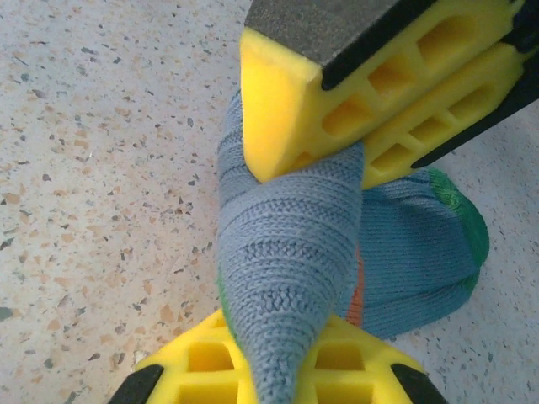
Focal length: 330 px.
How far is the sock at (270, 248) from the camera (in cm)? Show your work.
Physical size ~ 3.2 cm
Endpoints: (218, 248), (355, 249)
Size in the image = sqrt((355 - 218)**2 + (249 - 248)**2) = 137 px
Depth = focal length * physical size / size in the image = 330 * 3.2 / 137 = 7.7 cm
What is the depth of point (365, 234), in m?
0.143
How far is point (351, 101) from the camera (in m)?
0.073
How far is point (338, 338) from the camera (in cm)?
7.2
